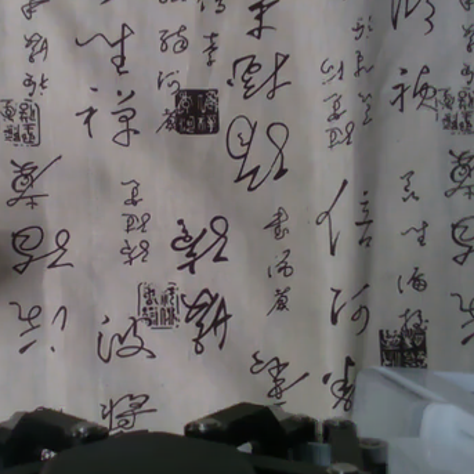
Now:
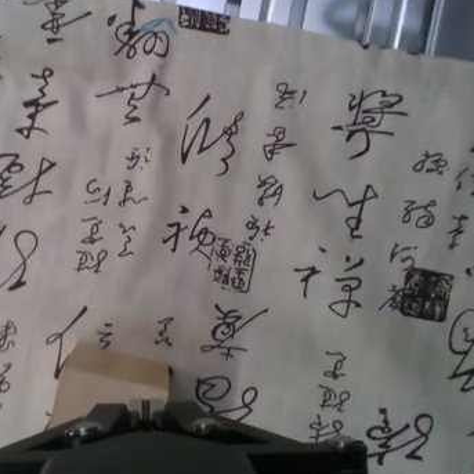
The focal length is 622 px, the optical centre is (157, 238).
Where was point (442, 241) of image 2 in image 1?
[200, 60]
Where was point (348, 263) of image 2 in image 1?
[121, 96]
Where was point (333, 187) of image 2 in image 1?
[93, 32]
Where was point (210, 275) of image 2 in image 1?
[1, 136]
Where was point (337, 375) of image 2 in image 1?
[136, 201]
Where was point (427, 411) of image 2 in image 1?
[220, 213]
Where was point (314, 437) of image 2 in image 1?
[128, 262]
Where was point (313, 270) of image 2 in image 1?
[91, 110]
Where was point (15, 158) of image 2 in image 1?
out of view
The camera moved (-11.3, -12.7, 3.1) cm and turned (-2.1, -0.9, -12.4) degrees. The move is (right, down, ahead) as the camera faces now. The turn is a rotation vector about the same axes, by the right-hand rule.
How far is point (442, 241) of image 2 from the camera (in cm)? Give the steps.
Same point in image 1: (200, 60)
Lens distortion: small
Corrected for the turn = (200, 60) rotated by (2.1, 0.9, 12.4) degrees = (250, 50)
Disparity in x = 250 - 442 = -192 px
Pixels from centre = 250 - 157 = 93 px
Depth = (focal length · move right - pixels from centre · move ahead) / disparity = (622 · (-11.3) - 93 · 3.1) / (-192) = (-7028.6 - 288.3) / (-192) = -7316.9 / (-192) = 38.1 cm
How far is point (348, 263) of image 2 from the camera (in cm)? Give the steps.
Same point in image 1: (121, 96)
Lens distortion: small
Corrected for the turn = (121, 96) rotated by (2.1, 0.9, 12.4) degrees = (165, 69)
Disparity in y = 69 - 263 = -194 px
Pixels from centre = 69 - 238 = -169 px
Depth = (focal length · move down - pixels from centre · move ahead) / disparity = (622 · (-12.7) - (-169) · 3.1) / (-194) = (-7899.4 - (-523.9)) / (-194) = -7375.5 / (-194) = 38.0 cm
